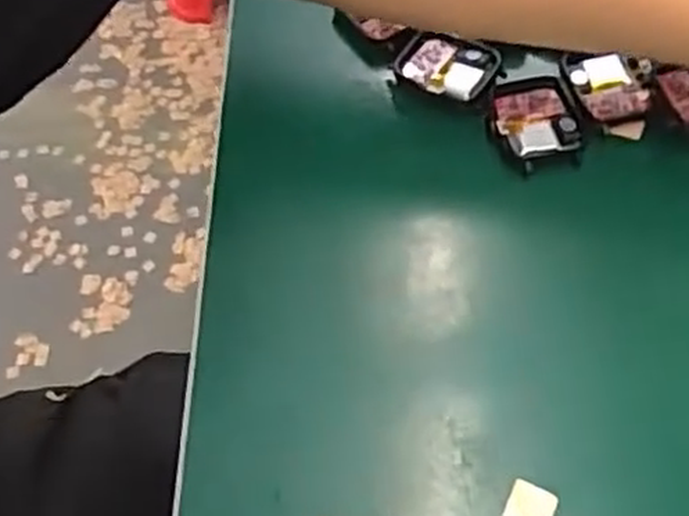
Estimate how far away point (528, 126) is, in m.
0.392
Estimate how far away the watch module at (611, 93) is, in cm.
40.3
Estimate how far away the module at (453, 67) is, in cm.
41.5
